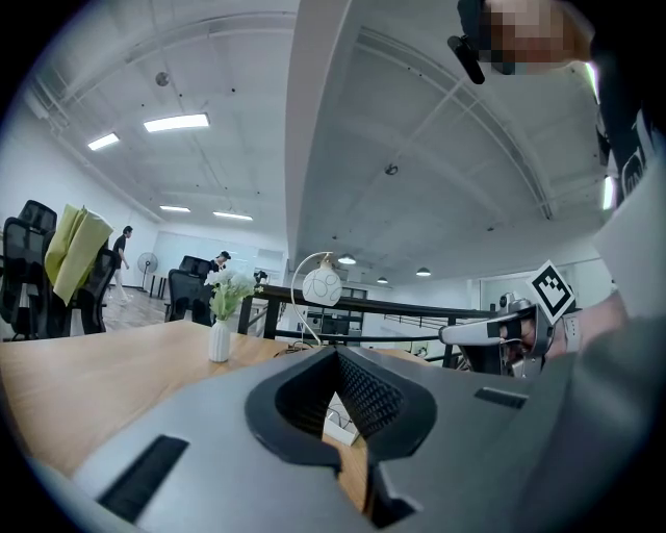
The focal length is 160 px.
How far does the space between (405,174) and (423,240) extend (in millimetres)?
2829

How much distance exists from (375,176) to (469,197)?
2.247 meters

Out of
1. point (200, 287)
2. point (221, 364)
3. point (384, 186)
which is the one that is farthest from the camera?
point (384, 186)

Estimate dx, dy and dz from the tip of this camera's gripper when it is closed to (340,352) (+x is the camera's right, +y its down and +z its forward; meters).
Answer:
(-0.003, 0.003, -0.013)

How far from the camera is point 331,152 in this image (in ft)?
7.760

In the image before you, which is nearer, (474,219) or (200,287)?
(200,287)

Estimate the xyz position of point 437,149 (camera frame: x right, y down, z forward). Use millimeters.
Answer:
(1725, -1948, 1936)

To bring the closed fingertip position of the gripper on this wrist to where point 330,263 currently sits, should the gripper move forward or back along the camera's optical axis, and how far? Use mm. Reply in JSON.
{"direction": "forward", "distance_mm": 433}

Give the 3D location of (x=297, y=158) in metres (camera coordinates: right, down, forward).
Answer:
(-0.329, -1.003, 1.259)

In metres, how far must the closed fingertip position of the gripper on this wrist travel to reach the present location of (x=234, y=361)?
0.487

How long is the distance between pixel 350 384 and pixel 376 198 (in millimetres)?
3786

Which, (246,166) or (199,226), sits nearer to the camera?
(246,166)

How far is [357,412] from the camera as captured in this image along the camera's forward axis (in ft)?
0.231

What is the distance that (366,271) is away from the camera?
695.7cm

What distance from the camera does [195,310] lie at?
4.091ft

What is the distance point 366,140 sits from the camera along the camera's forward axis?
6.775 feet

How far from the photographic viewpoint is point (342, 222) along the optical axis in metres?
4.436

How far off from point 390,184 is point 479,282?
15.507 feet

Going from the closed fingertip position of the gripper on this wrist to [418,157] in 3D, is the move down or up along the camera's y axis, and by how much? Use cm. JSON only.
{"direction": "up", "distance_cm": 194.3}

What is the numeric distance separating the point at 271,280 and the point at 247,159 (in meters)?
3.589

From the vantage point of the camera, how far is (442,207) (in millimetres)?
3214

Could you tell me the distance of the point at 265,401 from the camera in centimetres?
4.5

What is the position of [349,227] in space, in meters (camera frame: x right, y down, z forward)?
(0.495, -1.213, 4.654)

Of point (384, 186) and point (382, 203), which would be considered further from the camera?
point (382, 203)

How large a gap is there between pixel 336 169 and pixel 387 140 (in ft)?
3.528

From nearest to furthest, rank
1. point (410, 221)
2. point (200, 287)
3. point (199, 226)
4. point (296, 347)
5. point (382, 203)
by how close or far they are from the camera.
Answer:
point (296, 347) < point (200, 287) < point (382, 203) < point (410, 221) < point (199, 226)

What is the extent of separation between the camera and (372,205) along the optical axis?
11.815 feet
